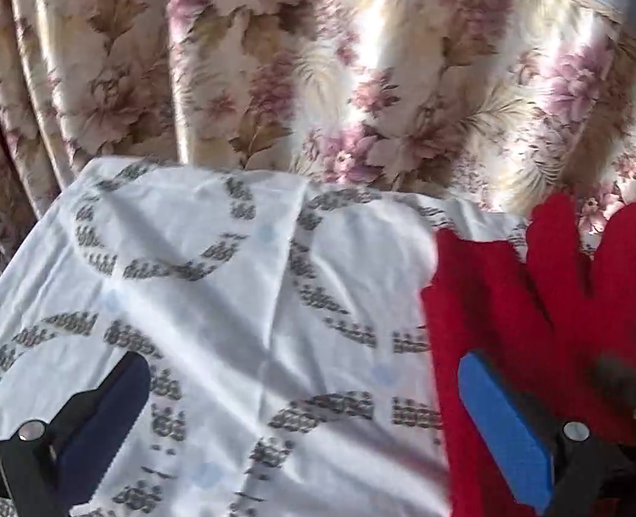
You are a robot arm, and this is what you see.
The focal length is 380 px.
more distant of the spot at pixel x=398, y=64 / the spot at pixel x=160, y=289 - the spot at pixel x=398, y=64
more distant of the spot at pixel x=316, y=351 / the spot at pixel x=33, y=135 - the spot at pixel x=33, y=135
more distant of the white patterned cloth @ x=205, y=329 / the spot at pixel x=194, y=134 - the spot at pixel x=194, y=134
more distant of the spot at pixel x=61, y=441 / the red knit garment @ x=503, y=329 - the red knit garment @ x=503, y=329
